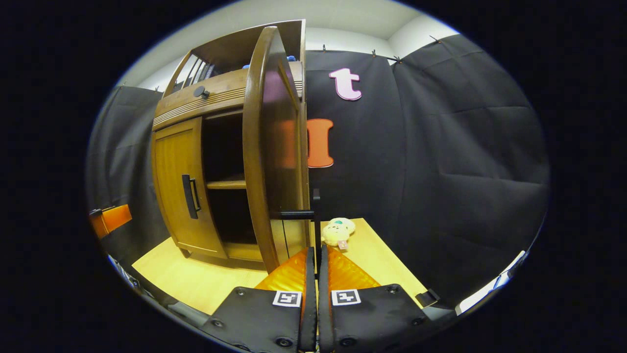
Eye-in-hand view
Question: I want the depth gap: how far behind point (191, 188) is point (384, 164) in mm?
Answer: Relative to the camera, point (384, 164) is deeper than point (191, 188) by 590 mm.

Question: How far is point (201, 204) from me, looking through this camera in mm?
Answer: Point (201, 204) appears at a camera distance of 387 mm.

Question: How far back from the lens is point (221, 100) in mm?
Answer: Seen from the camera, point (221, 100) lies at a depth of 317 mm.

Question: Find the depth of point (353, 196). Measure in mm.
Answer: The distance between the lens and point (353, 196) is 1020 mm.

